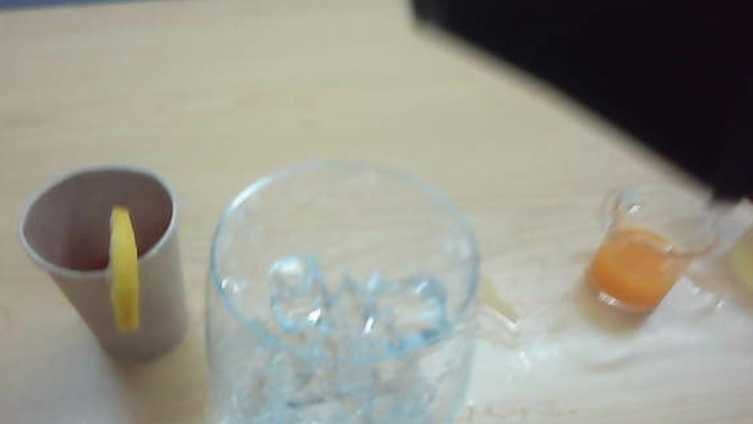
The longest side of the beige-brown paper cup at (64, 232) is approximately 10 centimetres.
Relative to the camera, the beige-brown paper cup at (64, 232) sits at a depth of 32 centimetres.
